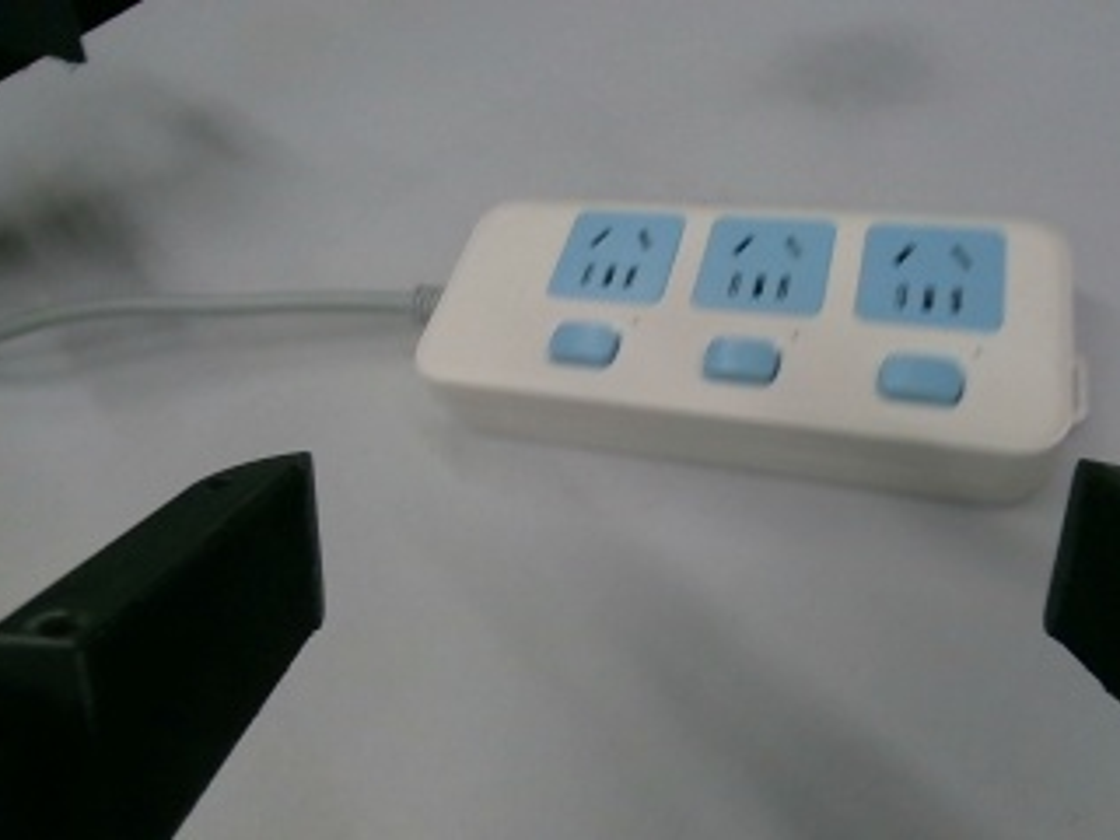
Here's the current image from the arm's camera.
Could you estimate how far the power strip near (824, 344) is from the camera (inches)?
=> 7 inches
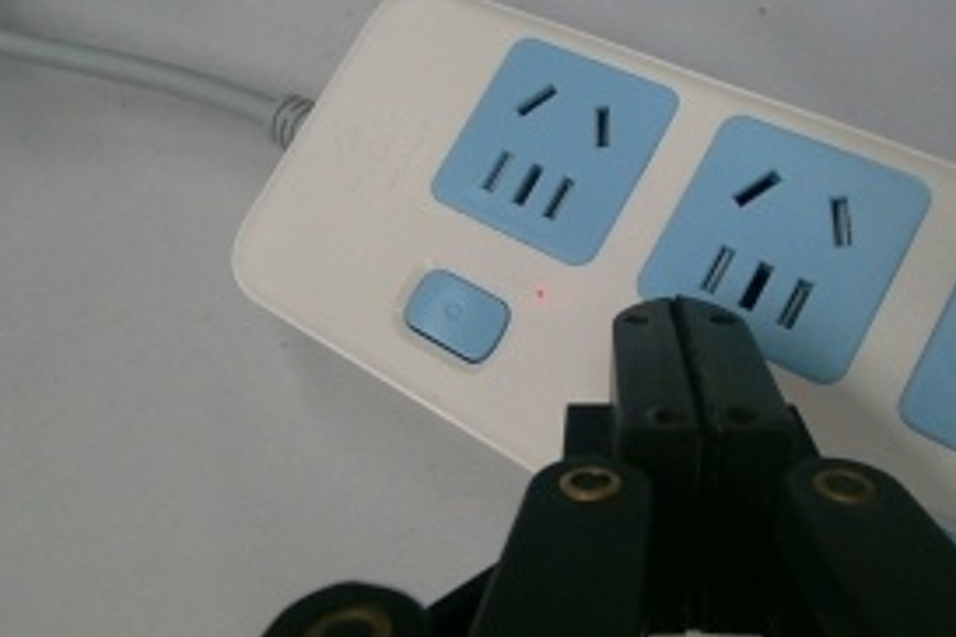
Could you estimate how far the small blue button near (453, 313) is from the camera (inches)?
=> 5 inches
